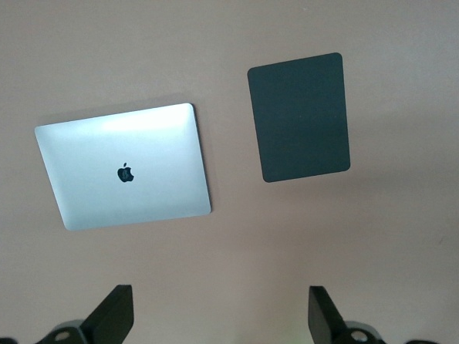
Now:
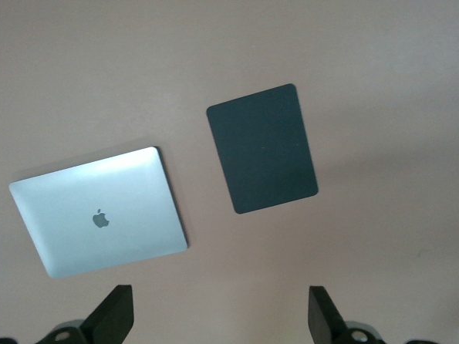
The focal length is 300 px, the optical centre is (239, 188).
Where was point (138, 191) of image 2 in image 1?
[168, 148]
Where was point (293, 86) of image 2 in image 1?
[340, 55]
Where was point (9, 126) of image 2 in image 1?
[41, 66]
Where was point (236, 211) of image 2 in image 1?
[264, 179]
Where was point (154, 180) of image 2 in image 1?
[186, 139]
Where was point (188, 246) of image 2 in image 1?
[212, 210]
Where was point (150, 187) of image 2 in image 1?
[180, 145]
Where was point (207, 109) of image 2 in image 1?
[249, 70]
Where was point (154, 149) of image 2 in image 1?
[190, 106]
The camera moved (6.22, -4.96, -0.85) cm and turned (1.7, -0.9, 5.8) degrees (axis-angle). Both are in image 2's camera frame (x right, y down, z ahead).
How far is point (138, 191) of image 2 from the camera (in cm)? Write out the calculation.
Match in image 1: (168, 148)
Lens distortion: small
Corrected for the turn = (168, 148) rotated by (-1.7, 0.9, -5.8) degrees = (170, 164)
Disparity in x = 170 - 138 = 32 px
Pixels from centre = 170 - 239 = -69 px
Depth = (focal length * move right - pixels from centre * move ahead) / disparity = (300 * 6.22 - (-69) * (-0.85)) / 32 = (1866 - 58.65) / 32 = 1807.35 / 32 = 56.5 cm
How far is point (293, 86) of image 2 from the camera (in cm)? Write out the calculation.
Match in image 1: (340, 55)
Lens distortion: small
Corrected for the turn = (340, 55) rotated by (-1.7, 0.9, -5.8) degrees = (330, 55)
Disparity in x = 330 - 293 = 37 px
Pixels from centre = 330 - 239 = 91 px
Depth = (focal length * move right - pixels from centre * move ahead) / disparity = (300 * 6.22 - 91 * (-0.85)) / 37 = (1866 - (-77.35)) / 37 = 1943.35 / 37 = 52.5 cm
